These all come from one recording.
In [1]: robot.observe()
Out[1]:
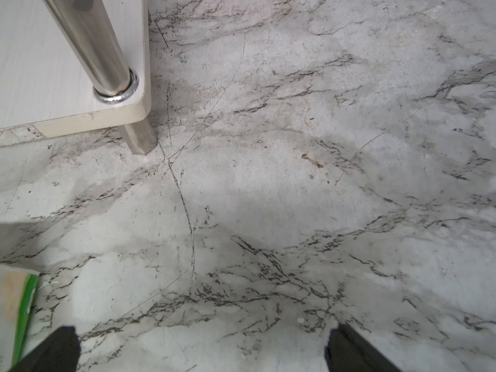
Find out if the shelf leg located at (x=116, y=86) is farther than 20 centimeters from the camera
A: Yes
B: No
B
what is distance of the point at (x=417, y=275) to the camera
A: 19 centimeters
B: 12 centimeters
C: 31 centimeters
A
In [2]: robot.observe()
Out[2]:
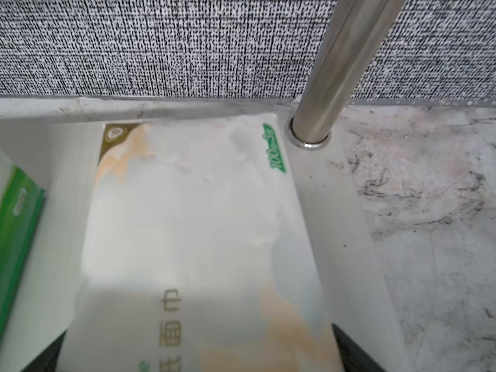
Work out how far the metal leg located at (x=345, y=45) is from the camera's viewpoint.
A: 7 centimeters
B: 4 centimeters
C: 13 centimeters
C
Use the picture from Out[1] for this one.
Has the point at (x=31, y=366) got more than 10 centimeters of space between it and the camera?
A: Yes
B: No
B
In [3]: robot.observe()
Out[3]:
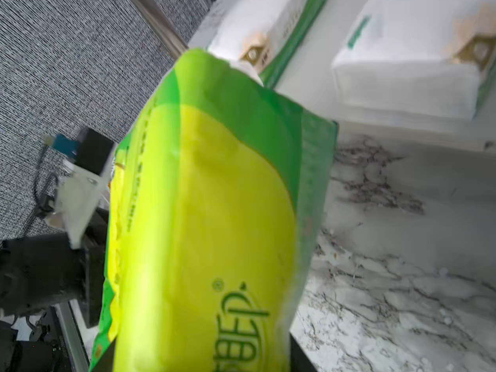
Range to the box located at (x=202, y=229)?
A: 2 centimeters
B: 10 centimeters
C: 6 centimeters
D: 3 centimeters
C
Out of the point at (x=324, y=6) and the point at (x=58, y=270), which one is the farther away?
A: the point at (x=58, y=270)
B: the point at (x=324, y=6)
B
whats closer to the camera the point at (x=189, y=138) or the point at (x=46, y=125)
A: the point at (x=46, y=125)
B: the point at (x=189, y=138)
B
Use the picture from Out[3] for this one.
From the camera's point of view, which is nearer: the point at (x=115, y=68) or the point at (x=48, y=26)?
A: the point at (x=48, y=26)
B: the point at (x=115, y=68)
A
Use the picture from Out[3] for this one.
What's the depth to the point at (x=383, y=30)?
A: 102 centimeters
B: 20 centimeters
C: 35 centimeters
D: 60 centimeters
B
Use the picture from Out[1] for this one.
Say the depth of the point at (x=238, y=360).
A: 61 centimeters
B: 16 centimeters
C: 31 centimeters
B
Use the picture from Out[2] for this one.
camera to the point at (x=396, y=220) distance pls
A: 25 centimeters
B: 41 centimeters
A
